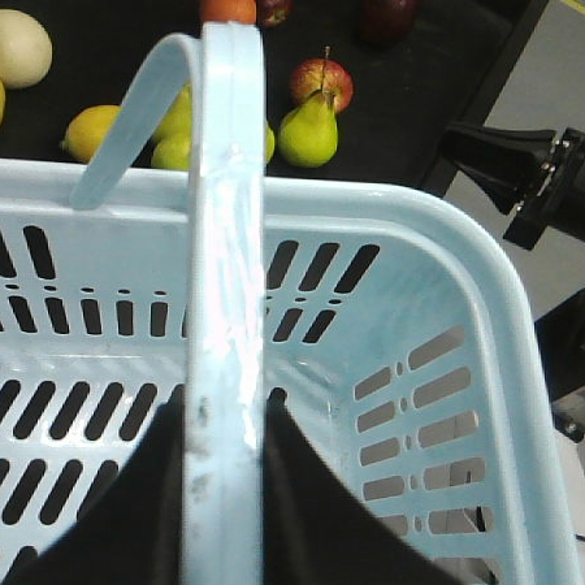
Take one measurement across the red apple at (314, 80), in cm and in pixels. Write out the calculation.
Actual span ≈ 7.6 cm
Endpoints: (292, 76), (353, 88)
Span in pixels = √((353 - 292)² + (88 - 76)²) = 62 px
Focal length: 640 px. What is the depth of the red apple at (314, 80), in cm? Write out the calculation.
Depth = focal length × actual span / span in pixels = 640 × 7.6 / 62 = 78.5 cm
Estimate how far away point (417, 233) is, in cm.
24.1
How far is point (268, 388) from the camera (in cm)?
34.9
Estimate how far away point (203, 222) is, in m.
0.115
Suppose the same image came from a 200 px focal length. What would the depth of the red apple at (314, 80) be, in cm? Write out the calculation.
Depth = focal length × actual span / span in pixels = 200 × 7.6 / 62 = 24.5 cm
